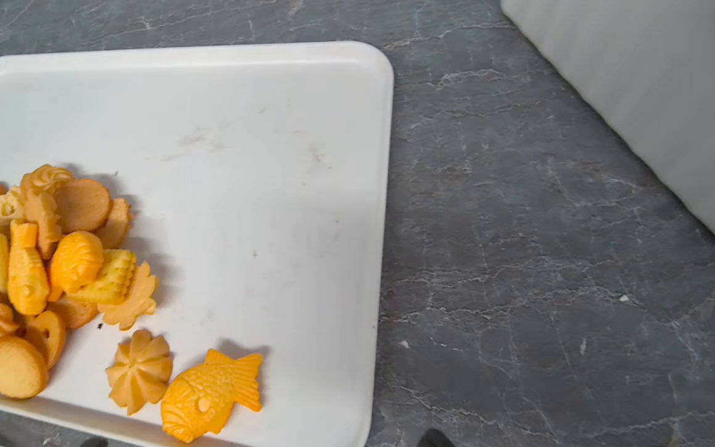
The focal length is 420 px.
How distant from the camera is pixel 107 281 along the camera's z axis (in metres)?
0.232

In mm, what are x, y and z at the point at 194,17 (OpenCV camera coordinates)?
(-148, -176, 360)

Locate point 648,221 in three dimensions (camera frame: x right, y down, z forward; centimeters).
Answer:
(15.5, -0.1, 27.9)

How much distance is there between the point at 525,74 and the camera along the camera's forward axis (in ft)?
1.056

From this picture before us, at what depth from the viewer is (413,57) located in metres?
0.332

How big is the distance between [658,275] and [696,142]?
0.215ft

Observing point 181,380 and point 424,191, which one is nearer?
point 181,380

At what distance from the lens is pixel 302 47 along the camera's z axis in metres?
0.322

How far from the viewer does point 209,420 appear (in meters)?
0.212

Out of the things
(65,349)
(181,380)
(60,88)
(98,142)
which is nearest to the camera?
(181,380)

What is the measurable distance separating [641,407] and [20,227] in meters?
0.361

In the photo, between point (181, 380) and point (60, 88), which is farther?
point (60, 88)

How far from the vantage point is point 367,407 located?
0.220 metres

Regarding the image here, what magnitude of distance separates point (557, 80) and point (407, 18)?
0.113 m

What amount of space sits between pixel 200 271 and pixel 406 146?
0.160m

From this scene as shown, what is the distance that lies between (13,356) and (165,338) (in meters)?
0.093

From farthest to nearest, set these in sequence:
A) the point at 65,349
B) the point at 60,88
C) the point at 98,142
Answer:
the point at 60,88
the point at 98,142
the point at 65,349

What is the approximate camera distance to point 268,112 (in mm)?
310

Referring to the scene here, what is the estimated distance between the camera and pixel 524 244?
27.3 centimetres

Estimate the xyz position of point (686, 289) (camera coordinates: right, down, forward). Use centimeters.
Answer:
(16.4, 3.2, 26.3)

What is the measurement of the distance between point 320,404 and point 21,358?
0.183 m

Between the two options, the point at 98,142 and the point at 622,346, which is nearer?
the point at 622,346

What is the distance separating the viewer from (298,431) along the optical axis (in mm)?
225
